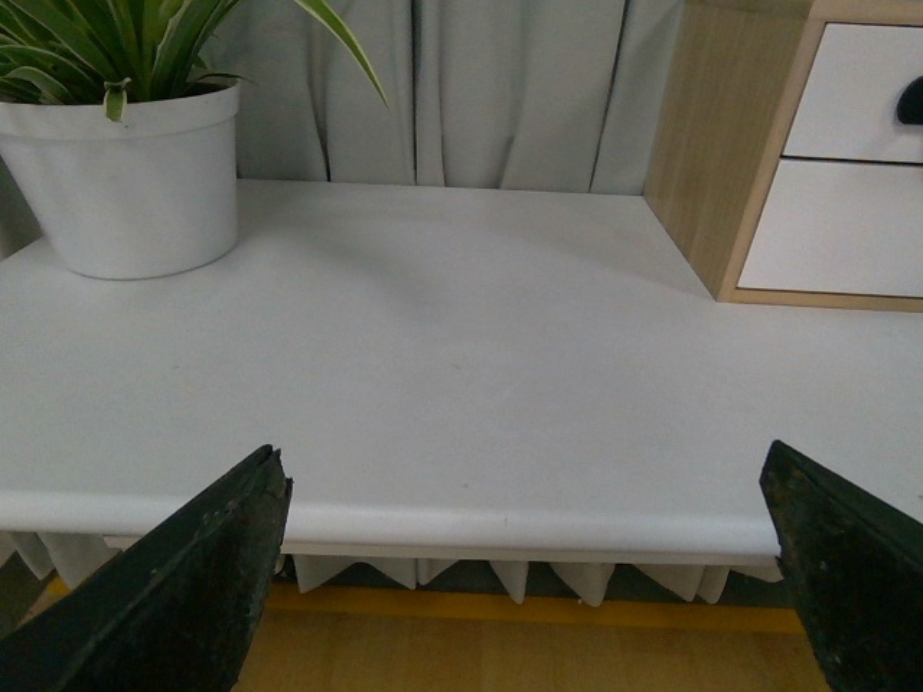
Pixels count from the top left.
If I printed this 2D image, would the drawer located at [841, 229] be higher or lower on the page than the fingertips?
higher
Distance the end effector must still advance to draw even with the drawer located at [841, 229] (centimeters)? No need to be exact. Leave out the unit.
33
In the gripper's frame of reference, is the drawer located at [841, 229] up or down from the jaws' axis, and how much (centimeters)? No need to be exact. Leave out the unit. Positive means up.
-6
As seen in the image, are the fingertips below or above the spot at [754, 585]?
above
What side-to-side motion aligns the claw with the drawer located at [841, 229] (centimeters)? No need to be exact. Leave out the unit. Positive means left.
-27
